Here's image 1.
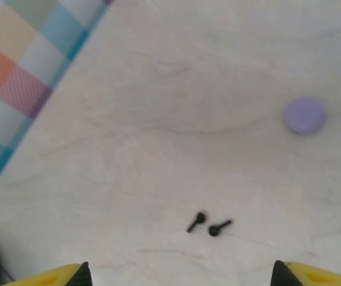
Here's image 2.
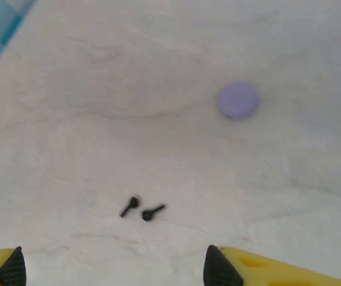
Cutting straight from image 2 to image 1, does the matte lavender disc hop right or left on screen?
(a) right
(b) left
(a)
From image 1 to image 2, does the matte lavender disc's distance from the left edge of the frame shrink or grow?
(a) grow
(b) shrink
(b)
